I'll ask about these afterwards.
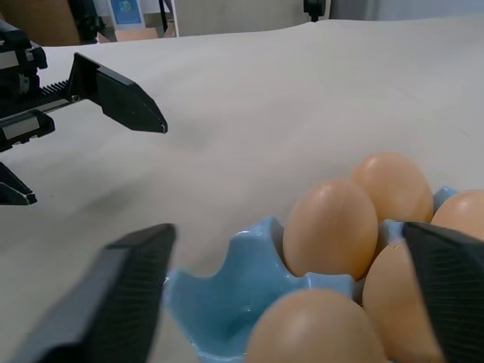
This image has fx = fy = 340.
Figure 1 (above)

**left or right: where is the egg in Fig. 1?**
right

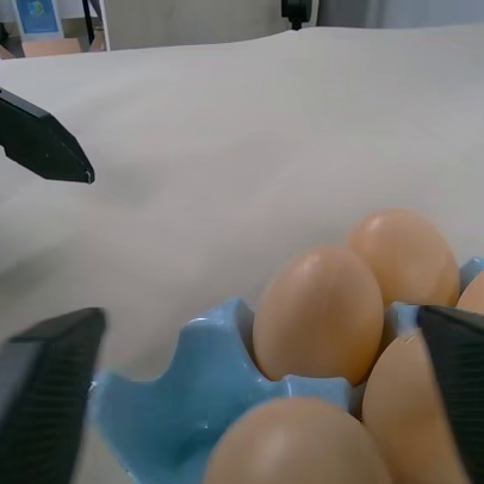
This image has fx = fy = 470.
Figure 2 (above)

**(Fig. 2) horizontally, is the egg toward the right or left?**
right

